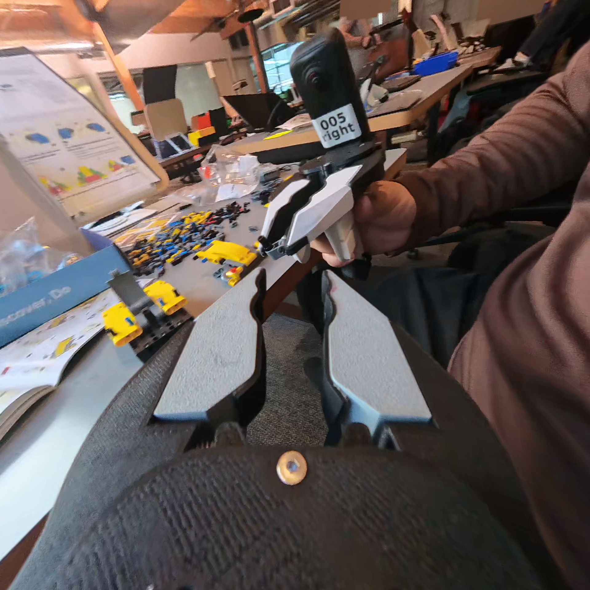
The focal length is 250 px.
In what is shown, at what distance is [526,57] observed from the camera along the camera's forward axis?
193.6 cm

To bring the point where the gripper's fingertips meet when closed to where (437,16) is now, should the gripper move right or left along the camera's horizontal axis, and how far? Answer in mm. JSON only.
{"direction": "right", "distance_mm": 1769}

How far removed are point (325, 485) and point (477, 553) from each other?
0.03 m

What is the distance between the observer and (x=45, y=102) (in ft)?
1.96

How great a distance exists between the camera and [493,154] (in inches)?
10.28

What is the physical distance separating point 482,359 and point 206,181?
0.75 metres

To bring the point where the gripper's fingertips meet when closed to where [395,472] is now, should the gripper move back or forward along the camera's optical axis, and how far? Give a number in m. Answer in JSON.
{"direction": "back", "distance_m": 0.103}

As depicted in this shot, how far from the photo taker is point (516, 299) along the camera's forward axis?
182 mm

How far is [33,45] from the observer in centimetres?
466.7

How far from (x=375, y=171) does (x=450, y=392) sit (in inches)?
6.46

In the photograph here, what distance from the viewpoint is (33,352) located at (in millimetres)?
277

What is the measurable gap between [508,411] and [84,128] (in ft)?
3.13

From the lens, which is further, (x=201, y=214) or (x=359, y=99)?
(x=201, y=214)

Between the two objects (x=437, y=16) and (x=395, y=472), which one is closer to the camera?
(x=395, y=472)

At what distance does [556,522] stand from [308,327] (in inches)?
41.83

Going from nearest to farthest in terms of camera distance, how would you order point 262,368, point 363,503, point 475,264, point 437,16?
point 363,503 < point 262,368 < point 475,264 < point 437,16

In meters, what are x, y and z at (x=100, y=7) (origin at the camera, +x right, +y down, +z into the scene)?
(-3.610, -5.328, 4.583)

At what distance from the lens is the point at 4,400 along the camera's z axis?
8.47 inches

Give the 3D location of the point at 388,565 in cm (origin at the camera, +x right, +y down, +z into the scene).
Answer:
(1.5, 4.2, 3.9)

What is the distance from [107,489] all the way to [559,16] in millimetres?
3222

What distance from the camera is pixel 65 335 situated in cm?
29.6

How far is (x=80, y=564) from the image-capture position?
39 millimetres

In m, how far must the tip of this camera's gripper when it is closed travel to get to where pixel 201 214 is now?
0.53

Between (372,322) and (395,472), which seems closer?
(395,472)

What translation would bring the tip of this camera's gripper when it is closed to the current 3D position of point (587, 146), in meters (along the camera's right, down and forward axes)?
(0.287, -0.131, 0.091)

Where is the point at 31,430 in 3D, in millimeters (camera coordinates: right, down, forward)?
(-220, 113, 207)

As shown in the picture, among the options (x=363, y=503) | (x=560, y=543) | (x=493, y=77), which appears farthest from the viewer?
(x=493, y=77)
